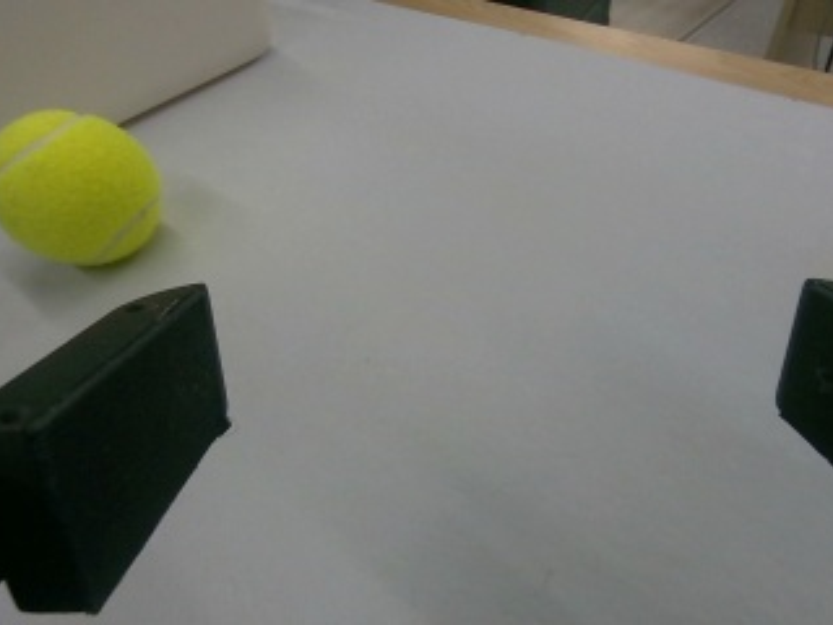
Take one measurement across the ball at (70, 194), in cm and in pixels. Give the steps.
Real span ~ 6.4 cm
Opposite edges: (70, 110), (70, 264)
Apparent span = 264 - 110 = 154 px
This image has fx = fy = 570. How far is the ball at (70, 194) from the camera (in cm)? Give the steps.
Distance from the camera = focal length * real span / apparent span = 570 * 6.4 / 154 = 23.7 cm
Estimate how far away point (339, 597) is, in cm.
16.0
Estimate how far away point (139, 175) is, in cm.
24.7
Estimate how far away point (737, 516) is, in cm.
17.1
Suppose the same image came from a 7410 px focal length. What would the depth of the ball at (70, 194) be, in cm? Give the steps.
Distance from the camera = focal length * real span / apparent span = 7410 * 6.4 / 154 = 307.9 cm
